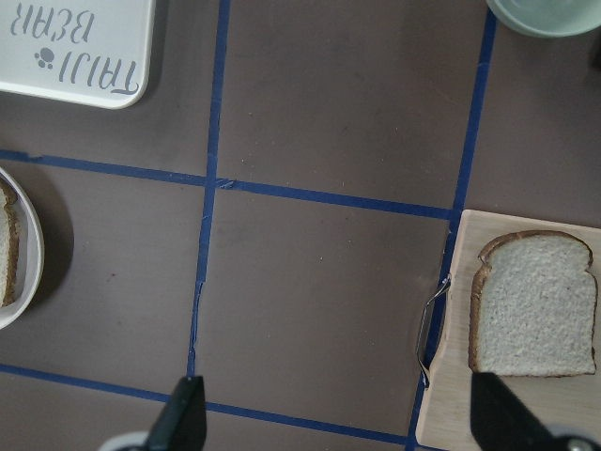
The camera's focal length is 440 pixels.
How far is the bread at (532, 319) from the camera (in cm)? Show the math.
Real size: about 13.3 cm
Edge pixels: (531, 375), (535, 230)
Apparent size = sqrt((535 - 531)^2 + (375 - 230)^2) = 145 px
Distance from the camera = focal length * real size / apparent size = 440 * 13.3 / 145 = 40.4 cm
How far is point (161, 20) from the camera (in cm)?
40.4
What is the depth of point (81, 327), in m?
0.466
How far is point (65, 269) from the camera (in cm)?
45.7
